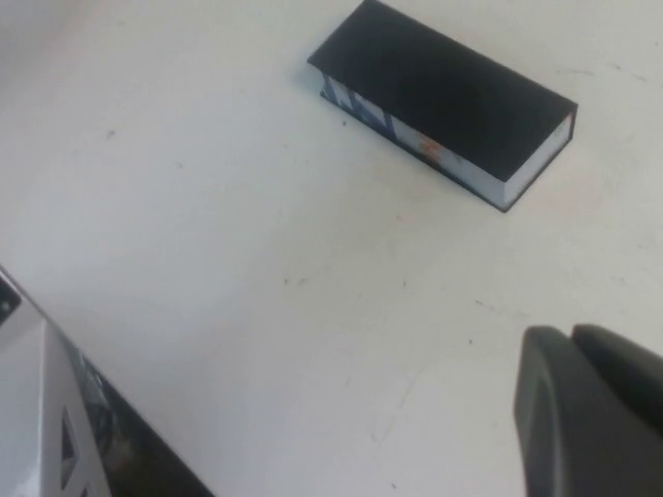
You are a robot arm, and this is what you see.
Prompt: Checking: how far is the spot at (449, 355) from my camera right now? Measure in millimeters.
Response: 372 millimetres or so.

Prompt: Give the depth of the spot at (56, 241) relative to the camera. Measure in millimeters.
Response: Roughly 487 millimetres from the viewpoint.

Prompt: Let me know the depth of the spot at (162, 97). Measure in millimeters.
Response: Estimated at 528 millimetres.

